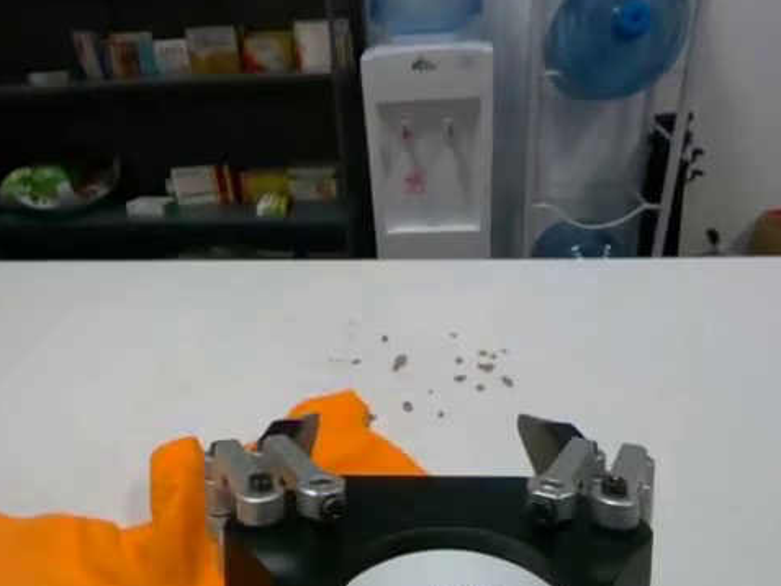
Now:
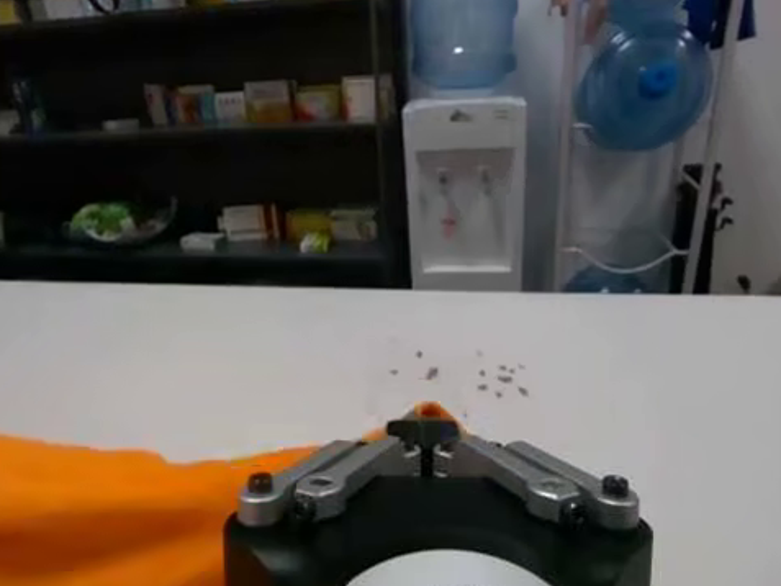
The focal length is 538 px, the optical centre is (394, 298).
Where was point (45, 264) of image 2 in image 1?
out of view
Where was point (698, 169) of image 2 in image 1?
[670, 118]
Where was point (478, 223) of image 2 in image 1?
[445, 180]
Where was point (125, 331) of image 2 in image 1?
[35, 320]
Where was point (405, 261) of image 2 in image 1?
[368, 223]
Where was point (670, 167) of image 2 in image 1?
[641, 117]
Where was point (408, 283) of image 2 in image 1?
[372, 250]
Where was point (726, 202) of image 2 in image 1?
[697, 153]
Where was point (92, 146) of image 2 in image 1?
[19, 103]
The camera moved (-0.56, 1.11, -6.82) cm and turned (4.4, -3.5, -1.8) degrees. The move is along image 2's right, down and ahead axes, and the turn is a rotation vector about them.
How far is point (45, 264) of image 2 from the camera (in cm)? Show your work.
In image 1: out of view, so can't triangulate
Depth by eye: about 186.0 cm
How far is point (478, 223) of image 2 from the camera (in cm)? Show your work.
In image 1: (445, 180)
Lens distortion: small
Without the rotation = (445, 180) rotated by (-4.4, 3.5, 1.8) degrees = (481, 224)
Parallax in x = 481 - 478 = 3 px, too small to triangulate
Depth by eye: about 141.9 cm
